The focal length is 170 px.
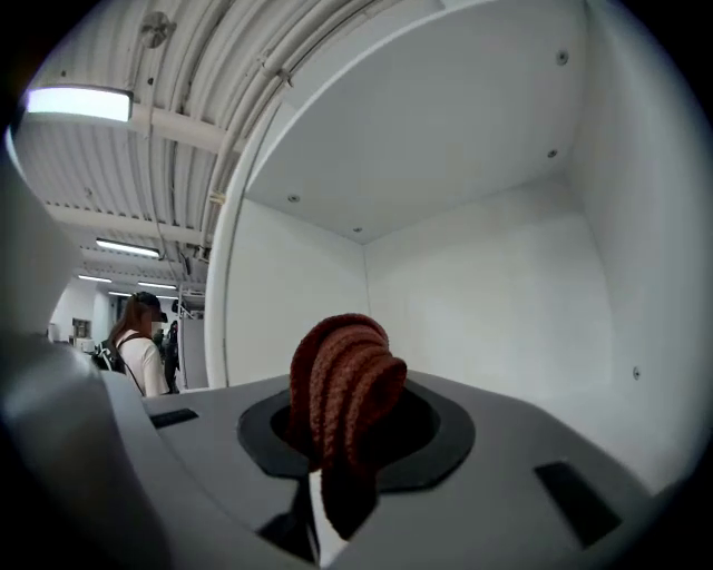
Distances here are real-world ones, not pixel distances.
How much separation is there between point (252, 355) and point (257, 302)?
6.0 centimetres

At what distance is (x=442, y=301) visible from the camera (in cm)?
23.9

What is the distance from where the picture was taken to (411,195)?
8.62 inches

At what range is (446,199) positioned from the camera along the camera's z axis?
22.4 centimetres

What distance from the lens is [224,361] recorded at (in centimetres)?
13.5

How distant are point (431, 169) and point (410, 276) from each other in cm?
16.4

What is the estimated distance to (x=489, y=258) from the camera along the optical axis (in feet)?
0.659

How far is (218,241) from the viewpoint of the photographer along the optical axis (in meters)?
0.156

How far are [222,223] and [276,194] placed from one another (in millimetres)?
78

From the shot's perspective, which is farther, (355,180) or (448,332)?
(448,332)

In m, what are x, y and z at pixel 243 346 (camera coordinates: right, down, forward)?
(-0.121, 0.067, 0.153)

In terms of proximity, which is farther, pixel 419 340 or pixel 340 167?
pixel 419 340

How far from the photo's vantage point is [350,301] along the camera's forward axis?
0.290 m

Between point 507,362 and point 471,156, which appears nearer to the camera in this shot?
point 471,156

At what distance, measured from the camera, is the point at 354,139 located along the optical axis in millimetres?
136

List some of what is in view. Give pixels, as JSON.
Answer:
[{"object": "person", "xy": [138, 345]}]

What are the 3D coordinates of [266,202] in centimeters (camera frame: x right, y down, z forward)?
(-12.5, -11.2, 20.3)

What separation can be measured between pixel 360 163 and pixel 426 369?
0.300 metres
